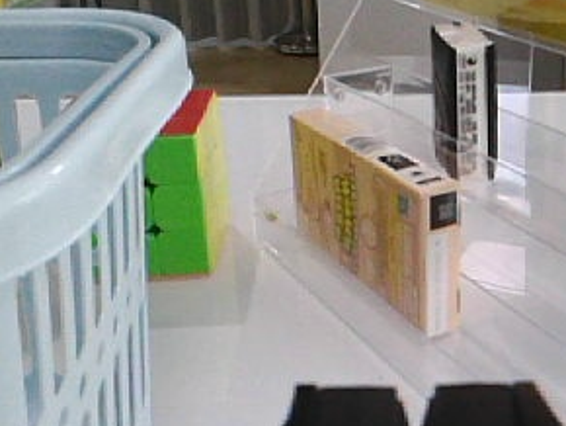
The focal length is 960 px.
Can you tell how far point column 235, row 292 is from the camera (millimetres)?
571 mm.

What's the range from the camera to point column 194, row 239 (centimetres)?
Looks like 58.0 cm.

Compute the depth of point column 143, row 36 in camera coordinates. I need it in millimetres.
Roughly 375 mm from the viewpoint.

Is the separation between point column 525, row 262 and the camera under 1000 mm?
yes

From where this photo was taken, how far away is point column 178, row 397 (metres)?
Somewhere near 0.478 m.

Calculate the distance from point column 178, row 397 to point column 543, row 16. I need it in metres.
I'd say 0.266 m.

